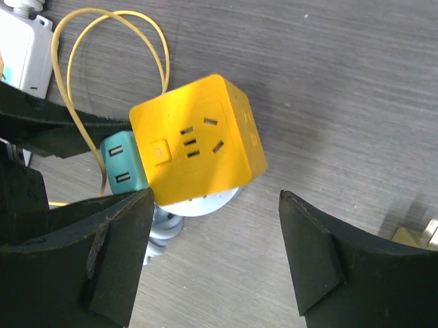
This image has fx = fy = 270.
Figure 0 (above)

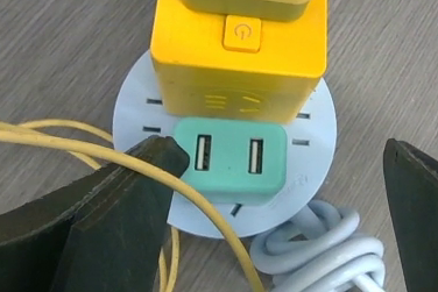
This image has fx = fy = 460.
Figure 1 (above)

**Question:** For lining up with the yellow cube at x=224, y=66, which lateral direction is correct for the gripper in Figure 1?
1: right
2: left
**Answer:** 2: left

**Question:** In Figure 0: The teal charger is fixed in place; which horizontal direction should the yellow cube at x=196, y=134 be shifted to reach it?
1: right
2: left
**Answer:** 2: left

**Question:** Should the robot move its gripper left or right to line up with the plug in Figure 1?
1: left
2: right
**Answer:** 1: left

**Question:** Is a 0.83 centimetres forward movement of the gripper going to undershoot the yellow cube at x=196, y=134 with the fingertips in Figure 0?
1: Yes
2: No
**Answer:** 1: Yes

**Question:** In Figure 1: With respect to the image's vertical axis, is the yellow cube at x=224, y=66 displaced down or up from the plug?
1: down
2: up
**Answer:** 2: up

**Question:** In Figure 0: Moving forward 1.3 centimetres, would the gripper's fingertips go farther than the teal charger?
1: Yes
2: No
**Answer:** 2: No

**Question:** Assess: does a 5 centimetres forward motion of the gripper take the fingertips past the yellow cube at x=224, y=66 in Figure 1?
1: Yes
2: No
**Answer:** 1: Yes

